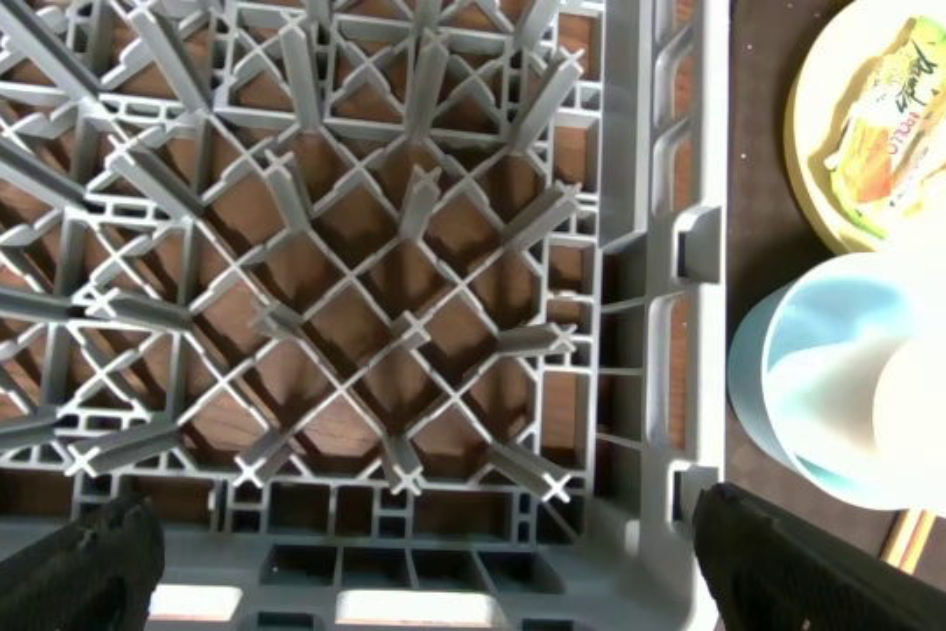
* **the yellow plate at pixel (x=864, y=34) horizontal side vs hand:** right
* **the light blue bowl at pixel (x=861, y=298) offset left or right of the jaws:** right 23 centimeters
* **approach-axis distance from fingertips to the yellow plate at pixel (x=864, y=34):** 28 centimeters
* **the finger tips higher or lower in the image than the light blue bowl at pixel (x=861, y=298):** lower
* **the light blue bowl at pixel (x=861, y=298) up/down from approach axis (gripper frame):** down 5 centimeters
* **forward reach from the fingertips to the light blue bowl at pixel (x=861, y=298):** 20 centimeters
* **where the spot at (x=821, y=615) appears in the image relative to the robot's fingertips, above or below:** below
